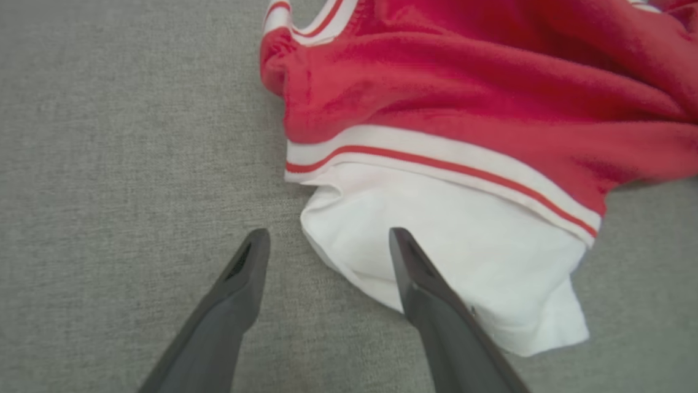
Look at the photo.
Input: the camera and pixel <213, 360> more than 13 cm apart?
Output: no
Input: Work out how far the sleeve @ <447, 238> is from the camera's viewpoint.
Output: about 12.5 cm
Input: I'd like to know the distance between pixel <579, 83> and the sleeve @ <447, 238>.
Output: about 9.4 cm
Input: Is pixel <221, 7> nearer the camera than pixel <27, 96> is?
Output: no
